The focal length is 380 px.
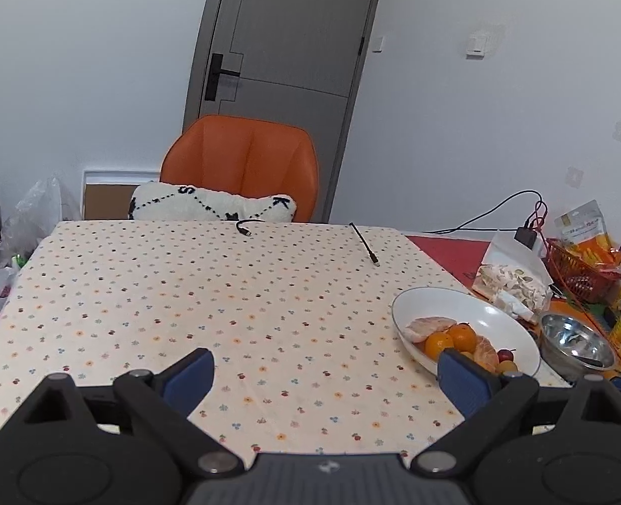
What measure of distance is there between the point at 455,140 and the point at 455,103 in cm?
14.9

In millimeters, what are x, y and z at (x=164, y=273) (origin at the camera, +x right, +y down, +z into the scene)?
(-200, 28, 487)

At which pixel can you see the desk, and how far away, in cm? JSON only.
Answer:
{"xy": [181, 280], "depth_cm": 48.2}

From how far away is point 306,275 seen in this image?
1.829ft

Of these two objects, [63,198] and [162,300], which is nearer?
[162,300]

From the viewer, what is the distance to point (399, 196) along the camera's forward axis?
158.9 cm

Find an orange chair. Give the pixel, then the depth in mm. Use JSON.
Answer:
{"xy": [241, 164], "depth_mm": 1107}

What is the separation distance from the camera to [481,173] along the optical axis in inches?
45.76

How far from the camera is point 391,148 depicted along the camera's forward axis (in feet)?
5.37

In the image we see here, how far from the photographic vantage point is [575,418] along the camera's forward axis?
0.06 metres

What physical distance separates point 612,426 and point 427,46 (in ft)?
5.48

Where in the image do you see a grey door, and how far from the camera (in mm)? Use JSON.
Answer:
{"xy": [291, 59], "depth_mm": 1708}

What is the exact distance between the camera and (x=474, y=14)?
1.11 m

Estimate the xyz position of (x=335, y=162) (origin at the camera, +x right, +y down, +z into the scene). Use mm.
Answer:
(136, -506, 2064)

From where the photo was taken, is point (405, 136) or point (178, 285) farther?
point (405, 136)

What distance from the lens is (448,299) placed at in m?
0.51

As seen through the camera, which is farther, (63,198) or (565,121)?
(63,198)

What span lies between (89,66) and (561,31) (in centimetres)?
187.9

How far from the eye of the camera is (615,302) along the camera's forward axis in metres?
0.65

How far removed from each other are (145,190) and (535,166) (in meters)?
1.15
